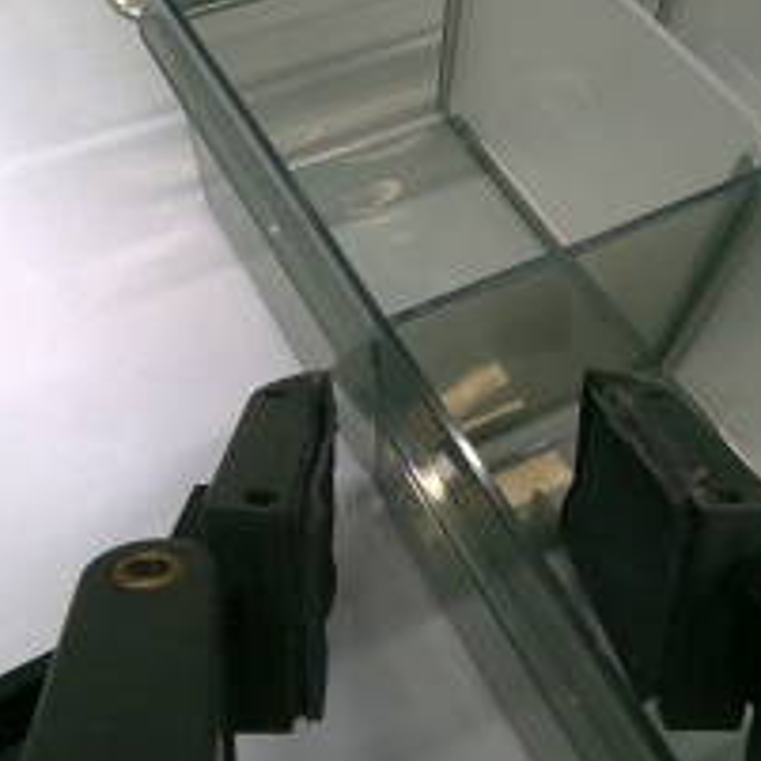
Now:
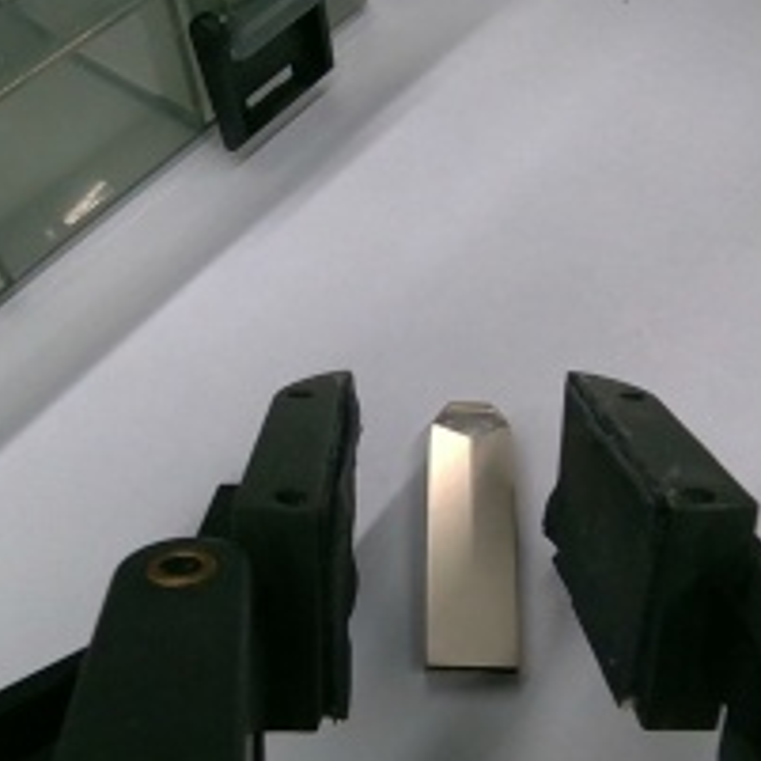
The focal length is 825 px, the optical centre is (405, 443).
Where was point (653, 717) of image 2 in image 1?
on the gripper
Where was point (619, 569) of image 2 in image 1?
on the gripper
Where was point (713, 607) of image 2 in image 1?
on the gripper
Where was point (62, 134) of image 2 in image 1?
out of view
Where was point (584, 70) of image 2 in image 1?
out of view
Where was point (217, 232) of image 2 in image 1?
out of view
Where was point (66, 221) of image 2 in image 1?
out of view
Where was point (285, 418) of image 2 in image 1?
on the gripper
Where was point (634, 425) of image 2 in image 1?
on the gripper
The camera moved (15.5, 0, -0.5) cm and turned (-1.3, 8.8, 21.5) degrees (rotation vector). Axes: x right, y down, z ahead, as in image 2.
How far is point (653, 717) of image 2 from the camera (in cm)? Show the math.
Same point in image 1: it moves with the camera, so can't triangulate
Depth by eye ≈ 7.7 cm
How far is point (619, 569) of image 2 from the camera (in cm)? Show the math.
Same point in image 1: it moves with the camera, so can't triangulate
Depth by eye ≈ 7.9 cm
